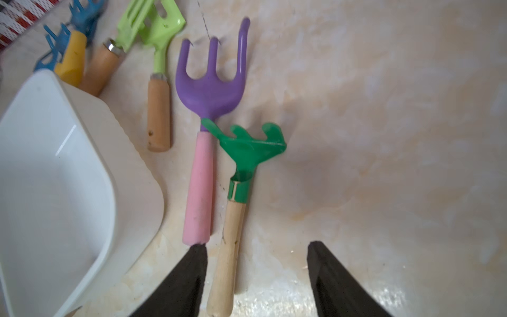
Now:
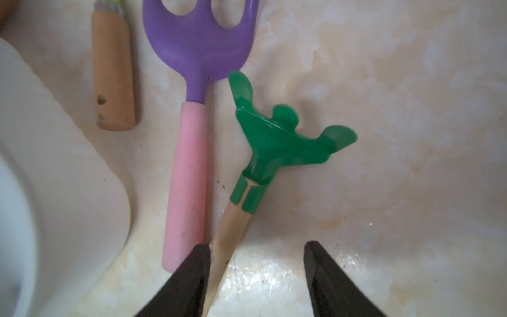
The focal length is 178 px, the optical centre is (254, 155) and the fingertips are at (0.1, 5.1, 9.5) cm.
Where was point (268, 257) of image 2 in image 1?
[253, 240]
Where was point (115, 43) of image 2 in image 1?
[160, 98]
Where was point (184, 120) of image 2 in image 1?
[198, 143]
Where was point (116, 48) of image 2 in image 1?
[160, 101]
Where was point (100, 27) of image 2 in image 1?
[152, 89]
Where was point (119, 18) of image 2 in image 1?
[164, 82]
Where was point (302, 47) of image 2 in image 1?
[276, 89]
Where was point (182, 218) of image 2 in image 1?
[194, 209]
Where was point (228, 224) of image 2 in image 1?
[227, 214]
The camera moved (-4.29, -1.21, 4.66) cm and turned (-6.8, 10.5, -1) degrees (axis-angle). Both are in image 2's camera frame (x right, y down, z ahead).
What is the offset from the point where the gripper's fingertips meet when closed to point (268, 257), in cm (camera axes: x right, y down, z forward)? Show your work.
In image 1: (253, 240)
Lens distortion: small
Without the rotation = (253, 240) rotated by (6.8, -10.5, 1) degrees = (220, 216)
Shift in x = 220 − 268 = -48 px
Pixels from centre = 220 − 254 = -34 px
Depth = (focal length × move right − pixels from centre × move ahead) ÷ shift = (178 × (-4.29) − (-34) × 4.66) ÷ (-48) = (-763.62 − (-158.44)) ÷ (-48) = -605.18 ÷ (-48) = 12.6 cm
Right of the camera ≈ 1.0 cm
Down from the camera ≈ 6.7 cm
From the fingertips = (right, down, depth) − fingertips = (1.0, 6.7, 12.6) − (0.1, 5.1, 9.5) = (0.9, 1.6, 3.1) cm
Between the fingers? no
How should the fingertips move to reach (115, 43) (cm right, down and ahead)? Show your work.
In image 1: (160, 98)
Lens distortion: small, but non-square pixels can throw off triangulation
Depth by eye ≈ 12.7 cm
Right of the camera ≈ -10.0 cm
Down from the camera ≈ -7.5 cm
From the fingertips = (right, down, depth) − fingertips = (-10.0, -7.5, 12.7) − (0.1, 5.1, 9.5) = (-10.1, -12.6, 3.2) cm
Between the fingers? no
